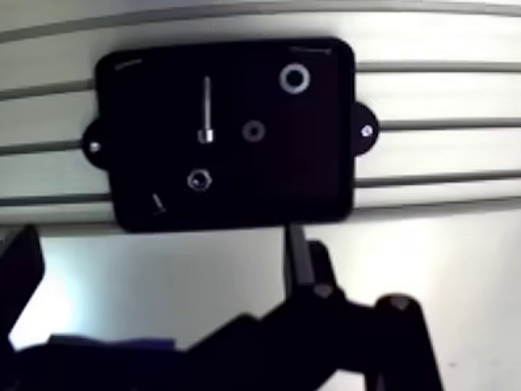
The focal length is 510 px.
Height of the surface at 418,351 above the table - 31.1 centimetres
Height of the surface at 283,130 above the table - 0.0 centimetres
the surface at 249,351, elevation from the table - 31.2 centimetres
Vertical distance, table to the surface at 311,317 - 29.7 centimetres
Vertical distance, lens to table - 39.3 centimetres
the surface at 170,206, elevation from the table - 0.0 centimetres
